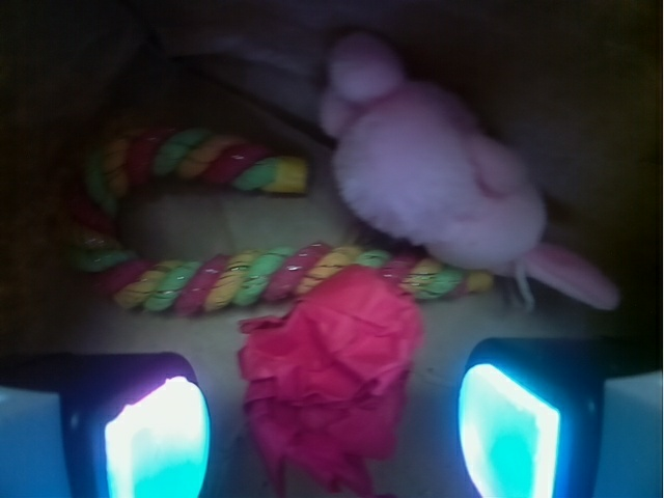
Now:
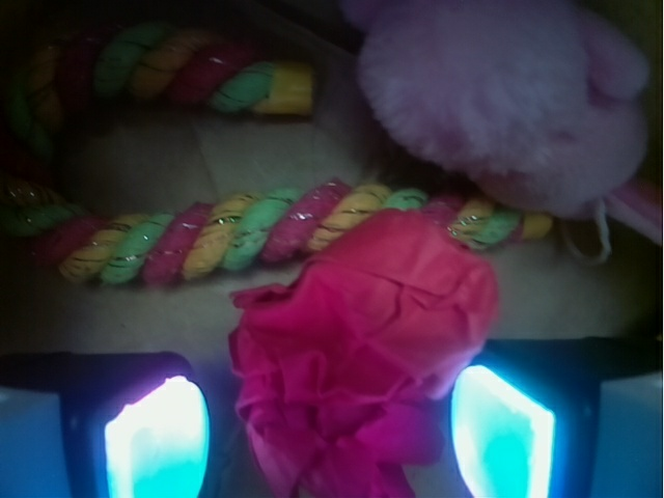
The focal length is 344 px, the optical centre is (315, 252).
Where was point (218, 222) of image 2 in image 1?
[233, 269]
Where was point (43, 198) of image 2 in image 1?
[108, 245]
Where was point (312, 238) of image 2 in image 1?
[300, 284]
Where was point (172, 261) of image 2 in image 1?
[198, 296]
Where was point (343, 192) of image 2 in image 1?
[325, 251]
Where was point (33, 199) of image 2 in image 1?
[101, 245]
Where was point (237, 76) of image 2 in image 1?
[252, 167]
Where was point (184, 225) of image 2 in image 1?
[208, 270]
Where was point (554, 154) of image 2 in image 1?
[463, 229]
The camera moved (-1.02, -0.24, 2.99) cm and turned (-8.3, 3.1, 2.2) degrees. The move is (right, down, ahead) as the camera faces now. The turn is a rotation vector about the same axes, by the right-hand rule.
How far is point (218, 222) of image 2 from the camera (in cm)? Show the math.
Same point in image 1: (233, 269)
Lens distortion: small
Corrected for the turn = (233, 269) rotated by (8.3, -3.1, -2.2) degrees = (213, 223)
Shift in x = 213 − 218 = -5 px, too small to triangulate
Estimated depth ≈ 8.0 cm
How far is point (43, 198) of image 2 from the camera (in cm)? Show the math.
Same point in image 1: (108, 245)
Lens distortion: too large to triangulate
Estimated depth ≈ 8.2 cm
